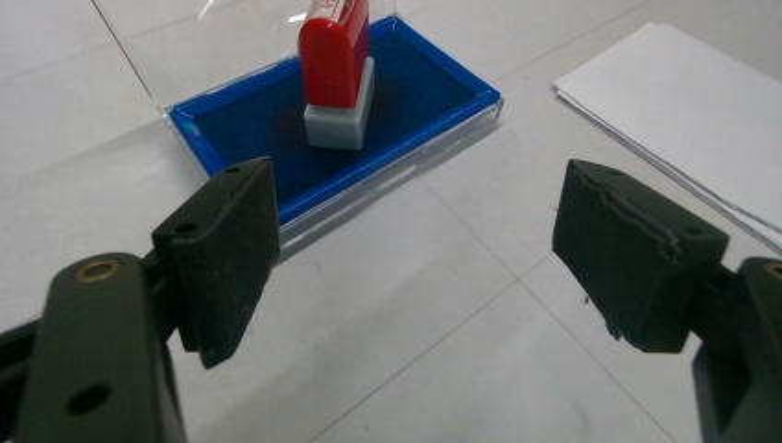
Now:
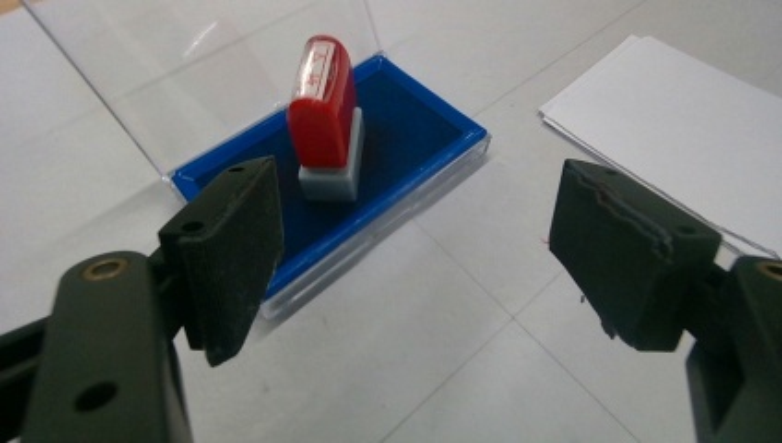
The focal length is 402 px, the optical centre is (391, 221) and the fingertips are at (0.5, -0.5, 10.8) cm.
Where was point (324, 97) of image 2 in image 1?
[339, 20]
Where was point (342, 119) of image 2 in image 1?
[355, 55]
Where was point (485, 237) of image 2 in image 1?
[493, 199]
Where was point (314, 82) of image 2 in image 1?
[330, 5]
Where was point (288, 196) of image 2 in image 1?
[291, 141]
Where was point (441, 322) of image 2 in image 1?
[442, 278]
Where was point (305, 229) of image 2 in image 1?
[305, 172]
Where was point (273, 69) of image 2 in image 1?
[285, 23]
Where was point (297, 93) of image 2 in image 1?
[310, 15]
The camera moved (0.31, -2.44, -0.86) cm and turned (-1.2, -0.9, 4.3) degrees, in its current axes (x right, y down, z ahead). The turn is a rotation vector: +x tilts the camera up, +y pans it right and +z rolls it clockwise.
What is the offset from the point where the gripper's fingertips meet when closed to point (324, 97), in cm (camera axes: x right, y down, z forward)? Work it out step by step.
In image 1: (339, 20)
Lens distortion: small
Without the rotation = (339, 20) rotated by (1.2, 0.9, -4.3) degrees = (330, 14)
Disparity in y = 14 - 97 = -83 px
Pixels from centre = 14 - 221 = -207 px
Depth = (focal length × move down - pixels from centre × move ahead) / disparity = (402 × (-2.44) - (-207) × (-0.86)) / (-83) = (-980.88 - 178.02) / (-83) = -1158.9 / (-83) = 14.0 cm
Right of the camera = (x - centre x) × depth / focal length = (324 - 391) × 14.0 / 402 = -2.3 cm
Down from the camera = (y - centre y) × depth / focal length = (97 - 221) × 14.0 / 402 = -4.3 cm
Offset = (right, down, depth) - fingertips = (-2.3, -4.3, 14.0) - (0.5, -0.5, 10.8) = (-2.8, -3.8, 3.2) cm
Between the fingers? no
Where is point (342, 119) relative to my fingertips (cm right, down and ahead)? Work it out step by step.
In image 1: (355, 55)
Lens distortion: small
Without the rotation = (355, 55) rotated by (1.2, 0.9, -4.3) degrees = (348, 48)
Disparity in y = 48 - 119 = -71 px
Pixels from centre = 48 - 221 = -173 px
Depth = (focal length × move down - pixels from centre × move ahead) / disparity = (402 × (-2.44) - (-173) × (-0.86)) / (-71) = (-980.88 - 148.78) / (-71) = -1129.66 / (-71) = 15.9 cm
Right of the camera = (x - centre x) × depth / focal length = (342 - 391) × 15.9 / 402 = -1.9 cm
Down from the camera = (y - centre y) × depth / focal length = (119 - 221) × 15.9 / 402 = -4.0 cm
Offset = (right, down, depth) - fingertips = (-1.9, -4.0, 15.9) - (0.5, -0.5, 10.8) = (-2.4, -3.5, 5.1) cm
Between the fingers? no
